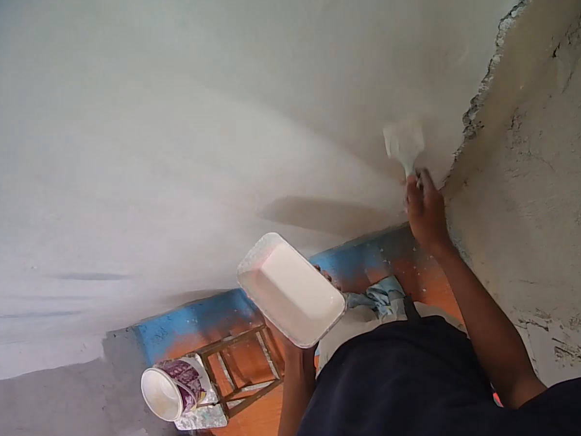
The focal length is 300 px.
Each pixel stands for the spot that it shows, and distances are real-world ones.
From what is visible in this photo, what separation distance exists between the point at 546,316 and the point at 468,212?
1.766 ft

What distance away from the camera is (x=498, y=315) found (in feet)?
1.161

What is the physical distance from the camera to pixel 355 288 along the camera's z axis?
1.454m

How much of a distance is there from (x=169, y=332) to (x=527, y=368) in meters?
2.061

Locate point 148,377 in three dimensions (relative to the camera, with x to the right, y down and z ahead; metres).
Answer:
(-0.523, 0.518, 0.850)

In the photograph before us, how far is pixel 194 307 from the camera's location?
6.038 ft

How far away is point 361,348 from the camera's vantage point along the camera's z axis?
45.5 cm

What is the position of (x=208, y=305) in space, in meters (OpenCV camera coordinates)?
(-0.536, 0.536, 1.805)

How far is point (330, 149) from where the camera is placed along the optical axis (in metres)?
0.476

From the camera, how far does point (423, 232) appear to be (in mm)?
433

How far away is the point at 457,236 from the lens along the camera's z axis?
4.224 ft

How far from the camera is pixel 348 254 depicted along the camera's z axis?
1512 millimetres

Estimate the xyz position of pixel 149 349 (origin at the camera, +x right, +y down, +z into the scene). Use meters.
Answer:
(-1.088, 0.910, 1.883)

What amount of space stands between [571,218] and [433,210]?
1.064ft

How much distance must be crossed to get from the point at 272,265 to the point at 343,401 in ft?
0.942

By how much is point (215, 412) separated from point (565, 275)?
1.207 m

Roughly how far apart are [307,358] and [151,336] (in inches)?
73.88

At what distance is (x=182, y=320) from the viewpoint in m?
1.882
